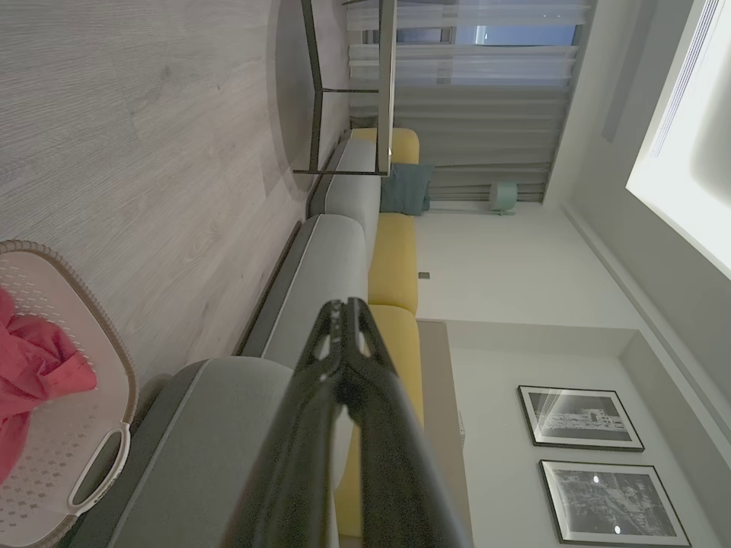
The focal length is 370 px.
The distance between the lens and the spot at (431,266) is 135 in.
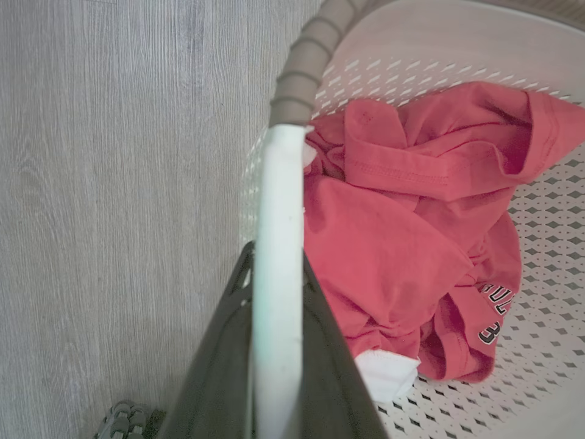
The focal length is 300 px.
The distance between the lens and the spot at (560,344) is 9 in.
